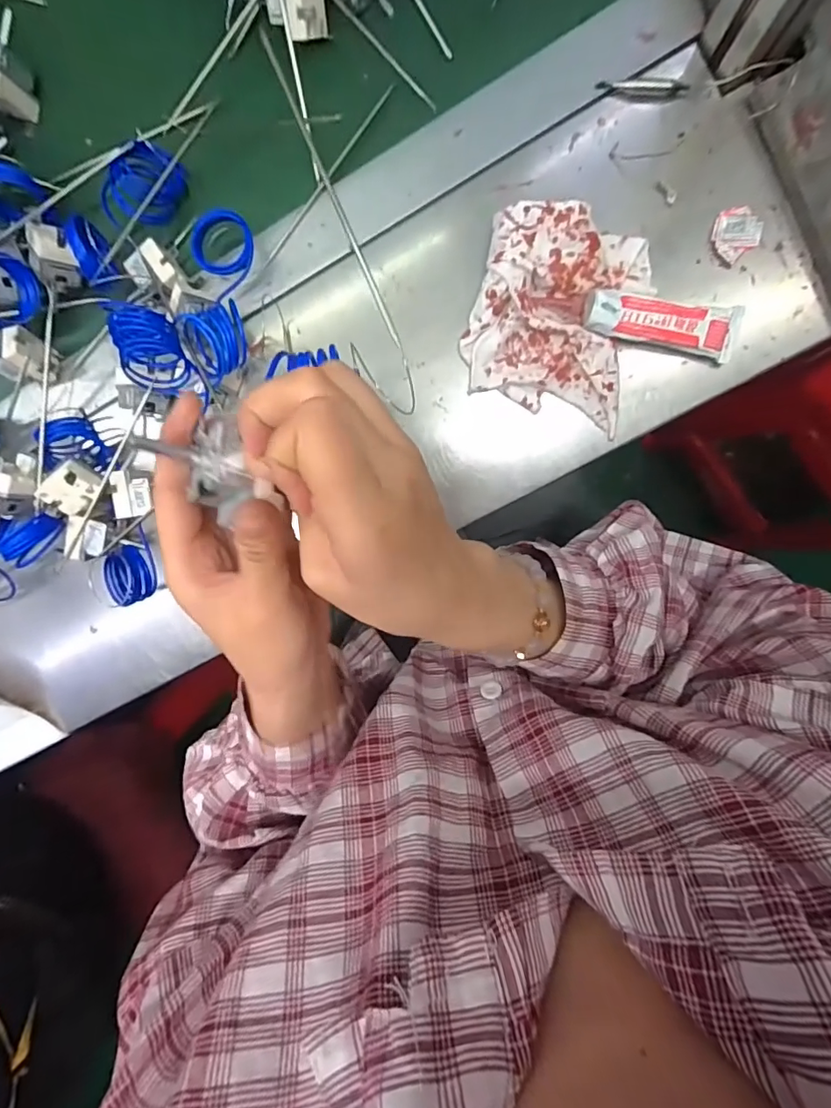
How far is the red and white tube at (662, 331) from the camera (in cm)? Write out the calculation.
Edges: (584, 315), (731, 336)
Physical span across the view ~ 10.4 cm
Span in pixels = sqrt((731 - 584)**2 + (336 - 315)**2) = 148 px
Focal length ~ 500 px
Distance from the camera = focal length * physical span / span in pixels = 500 * 10.4 / 148 = 35.1 cm
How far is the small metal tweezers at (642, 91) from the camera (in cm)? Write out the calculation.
Edges: (595, 88), (690, 88)
Physical span across the view ~ 6.5 cm
Span in pixels = 690 - 595 = 95 px
Distance from the camera = focal length * physical span / span in pixels = 500 * 6.5 / 95 = 34.2 cm
